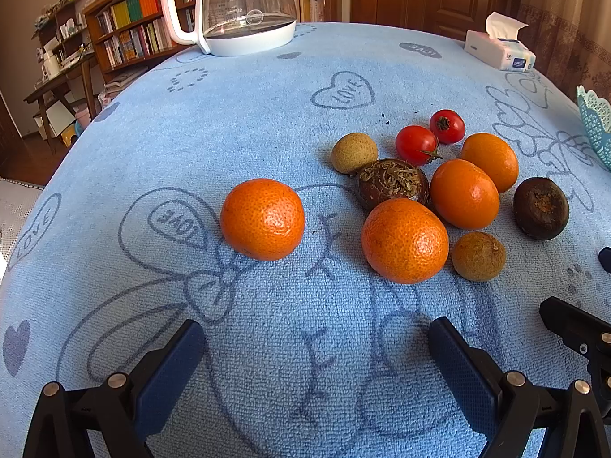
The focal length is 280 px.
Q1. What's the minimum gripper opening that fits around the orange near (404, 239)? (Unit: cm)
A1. 3.8 centimeters

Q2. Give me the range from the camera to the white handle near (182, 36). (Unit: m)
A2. 0.293 meters

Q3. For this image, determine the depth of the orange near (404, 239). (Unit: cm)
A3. 10.2 centimeters

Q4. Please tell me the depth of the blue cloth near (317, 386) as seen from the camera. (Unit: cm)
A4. 9.6 centimeters

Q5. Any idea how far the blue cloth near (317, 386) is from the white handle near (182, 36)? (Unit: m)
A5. 0.462 meters

